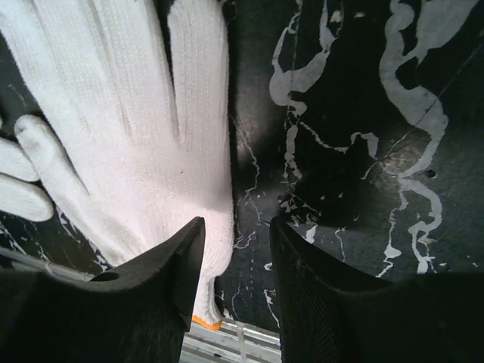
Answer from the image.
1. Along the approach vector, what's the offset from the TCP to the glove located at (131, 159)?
Around 3.1 cm forward.
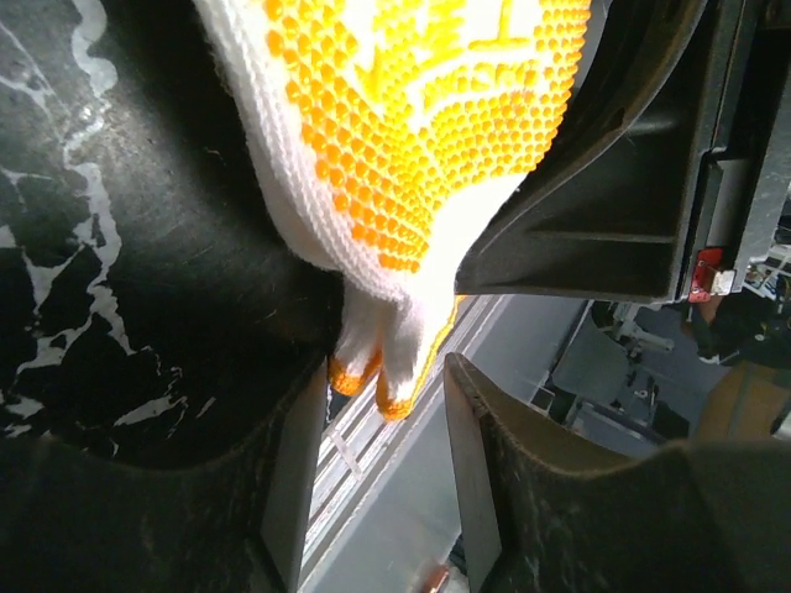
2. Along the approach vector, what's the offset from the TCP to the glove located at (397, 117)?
Around 1.4 cm forward.
